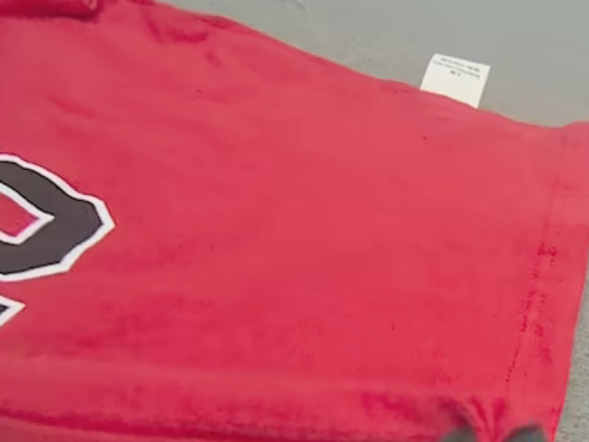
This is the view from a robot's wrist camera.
**Tell me how far into the scene point x=344, y=240 sits, measured from the camera. I need it in mm.**
About 237 millimetres.

**Tell me how far into the scene point x=205, y=74 sits, measured from the camera. I need it in mm.**
About 310 millimetres.

**Tell me how far into the scene point x=11, y=181 sits, measured from the camera. I need it in mm.**
About 245 millimetres.

**Tell me how far into the scene point x=378, y=225 sits, measured from the camera. I need it in mm.**
About 244 millimetres.

**Tell me how far into the scene point x=495, y=5 sits, measured from the camera. I need it in mm.**
About 628 millimetres.

